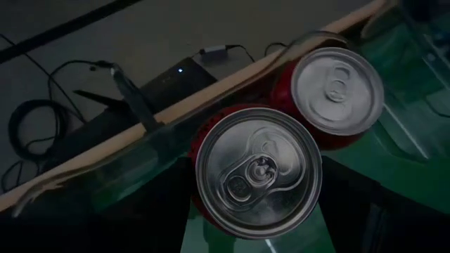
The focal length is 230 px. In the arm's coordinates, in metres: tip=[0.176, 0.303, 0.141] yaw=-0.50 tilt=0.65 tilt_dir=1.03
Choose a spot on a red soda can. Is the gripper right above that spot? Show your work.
Red soda can: at (259, 172)
Where the gripper would land: (247, 168)
Offset right in the picture: about 0.003 m
Offset up in the picture: about -0.003 m
Picture right, in the arm's axes = (cos(yaw), sin(yaw)) = (cos(-0.50), sin(-0.50)) = (0.878, -0.479)
Picture up, in the arm's axes = (-sin(yaw), cos(yaw)) = (0.479, 0.878)
Move = offset right * picture right + offset up * picture up = 0.003 * (0.878, -0.479) + (-0.003) * (0.479, 0.878) = (0.001, -0.004) m
Target = tip + move = (0.176, 0.303) + (0.001, -0.004) = (0.177, 0.299) m
Distance to move = sqrt(0.001^2 + (-0.004)^2) = 0.004 m
Lined up (within 0.02 m)? 0.004 < 0.02, so yes
